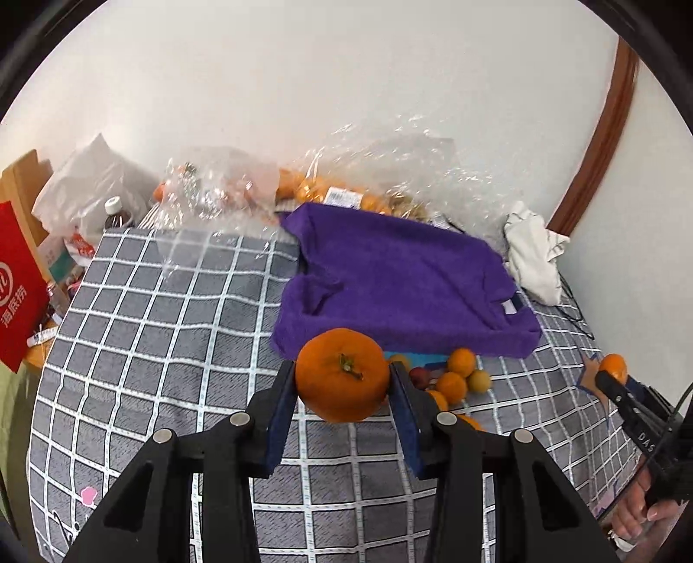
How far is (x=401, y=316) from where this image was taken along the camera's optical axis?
0.300m

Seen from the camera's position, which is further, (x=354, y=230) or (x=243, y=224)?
(x=354, y=230)

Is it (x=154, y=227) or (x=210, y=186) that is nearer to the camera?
(x=154, y=227)

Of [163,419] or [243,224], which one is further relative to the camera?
[243,224]

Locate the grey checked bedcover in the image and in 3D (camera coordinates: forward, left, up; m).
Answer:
(165, 346), at (0.209, 0.166, -0.043)

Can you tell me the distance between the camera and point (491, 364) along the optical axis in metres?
0.289

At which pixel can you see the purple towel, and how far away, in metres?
[403,281], 0.342 metres

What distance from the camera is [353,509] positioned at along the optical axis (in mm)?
156

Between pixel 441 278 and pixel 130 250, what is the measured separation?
16.99 inches

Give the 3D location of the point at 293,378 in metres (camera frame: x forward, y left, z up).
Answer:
(0.102, 0.019, -0.031)

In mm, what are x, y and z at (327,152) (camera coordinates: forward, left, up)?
(405, 25, 253)

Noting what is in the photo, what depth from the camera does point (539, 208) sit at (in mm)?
558

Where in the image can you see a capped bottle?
[115, 212]

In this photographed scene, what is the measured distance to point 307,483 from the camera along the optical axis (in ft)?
0.543

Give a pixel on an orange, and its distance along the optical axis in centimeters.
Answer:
(342,374), 9.8 centimeters

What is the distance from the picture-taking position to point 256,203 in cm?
33.2

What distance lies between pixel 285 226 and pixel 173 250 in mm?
152

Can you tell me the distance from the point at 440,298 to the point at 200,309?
0.291 m

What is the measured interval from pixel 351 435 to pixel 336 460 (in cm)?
2.6

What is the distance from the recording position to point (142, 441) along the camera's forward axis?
0.145m

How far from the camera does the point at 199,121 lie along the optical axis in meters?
0.360
